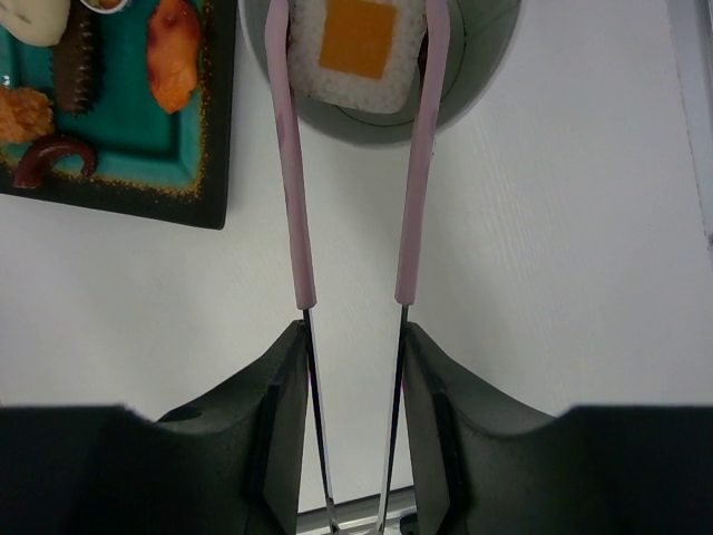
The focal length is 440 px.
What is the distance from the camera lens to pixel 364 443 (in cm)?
42.8

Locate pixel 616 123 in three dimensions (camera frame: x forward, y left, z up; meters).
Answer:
(0.305, -0.181, 0.105)

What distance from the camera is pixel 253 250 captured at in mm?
360

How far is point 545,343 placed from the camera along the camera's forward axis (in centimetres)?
37.3

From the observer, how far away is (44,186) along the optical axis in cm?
33.2

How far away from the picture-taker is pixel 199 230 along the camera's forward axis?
35.7cm

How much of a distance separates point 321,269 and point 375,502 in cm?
26.6

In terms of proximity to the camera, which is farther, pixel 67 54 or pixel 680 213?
pixel 680 213

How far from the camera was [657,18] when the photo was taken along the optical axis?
0.920 feet

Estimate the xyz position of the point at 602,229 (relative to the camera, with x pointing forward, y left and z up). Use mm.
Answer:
(333, -186, 33)

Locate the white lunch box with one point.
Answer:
[490, 67]

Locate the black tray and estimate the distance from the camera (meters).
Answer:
(217, 112), 0.303 meters

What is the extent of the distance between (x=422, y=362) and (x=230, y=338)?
12.67 inches

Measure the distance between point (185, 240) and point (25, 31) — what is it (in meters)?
0.17

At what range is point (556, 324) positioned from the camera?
36.6cm

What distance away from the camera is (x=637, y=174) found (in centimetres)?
31.7

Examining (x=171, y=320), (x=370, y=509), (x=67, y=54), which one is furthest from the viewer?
(x=370, y=509)

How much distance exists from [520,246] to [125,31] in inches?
12.83

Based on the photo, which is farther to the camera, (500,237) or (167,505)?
(500,237)
